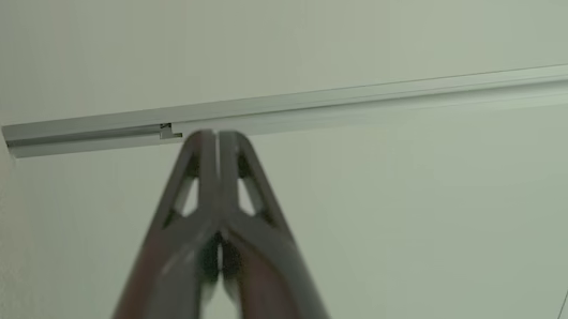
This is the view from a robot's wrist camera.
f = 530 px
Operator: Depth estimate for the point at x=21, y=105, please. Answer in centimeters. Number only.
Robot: 72
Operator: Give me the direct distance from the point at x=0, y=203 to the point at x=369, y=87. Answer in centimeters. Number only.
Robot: 56
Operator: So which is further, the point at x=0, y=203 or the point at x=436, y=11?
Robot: point at x=436, y=11
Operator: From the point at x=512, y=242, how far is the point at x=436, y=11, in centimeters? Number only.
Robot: 50
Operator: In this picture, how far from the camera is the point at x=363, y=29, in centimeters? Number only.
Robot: 75
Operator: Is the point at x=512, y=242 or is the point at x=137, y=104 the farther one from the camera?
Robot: point at x=512, y=242
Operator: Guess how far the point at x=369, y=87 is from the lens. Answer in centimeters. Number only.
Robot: 81
